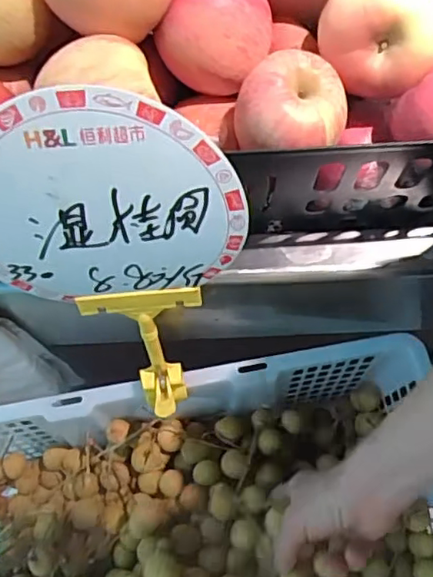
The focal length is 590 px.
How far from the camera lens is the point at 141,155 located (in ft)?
1.014

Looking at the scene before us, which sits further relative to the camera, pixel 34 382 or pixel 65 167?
pixel 34 382

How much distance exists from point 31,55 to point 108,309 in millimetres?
174

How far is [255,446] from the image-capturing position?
0.572 metres

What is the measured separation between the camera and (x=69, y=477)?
58.0 cm

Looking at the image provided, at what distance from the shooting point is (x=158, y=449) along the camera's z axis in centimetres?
57.4

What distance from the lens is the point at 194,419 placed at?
61.8cm

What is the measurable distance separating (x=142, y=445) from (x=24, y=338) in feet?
0.528

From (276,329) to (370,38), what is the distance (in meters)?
0.275

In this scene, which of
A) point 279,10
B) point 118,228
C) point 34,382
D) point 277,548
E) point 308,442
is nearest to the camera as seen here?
point 118,228

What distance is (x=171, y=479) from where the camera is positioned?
0.564 meters

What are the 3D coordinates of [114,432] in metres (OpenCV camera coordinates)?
(-0.097, 0.138, 0.560)

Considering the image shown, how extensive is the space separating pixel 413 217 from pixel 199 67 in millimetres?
189

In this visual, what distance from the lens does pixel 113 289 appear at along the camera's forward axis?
0.395 m

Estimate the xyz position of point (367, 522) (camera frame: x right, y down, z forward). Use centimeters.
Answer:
(11.4, 17.7, 44.3)

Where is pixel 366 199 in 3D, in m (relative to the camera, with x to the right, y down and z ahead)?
(0.102, -0.060, 0.395)

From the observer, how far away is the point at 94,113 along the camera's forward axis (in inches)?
11.61

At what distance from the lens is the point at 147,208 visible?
334 mm

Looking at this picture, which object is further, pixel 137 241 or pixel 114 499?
pixel 114 499

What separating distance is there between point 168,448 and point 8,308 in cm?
21.5

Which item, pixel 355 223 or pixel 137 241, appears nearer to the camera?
pixel 137 241

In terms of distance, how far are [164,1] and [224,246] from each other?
14.6cm

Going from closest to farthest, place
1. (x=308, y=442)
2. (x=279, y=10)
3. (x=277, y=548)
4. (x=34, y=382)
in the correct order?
(x=279, y=10) → (x=277, y=548) → (x=34, y=382) → (x=308, y=442)
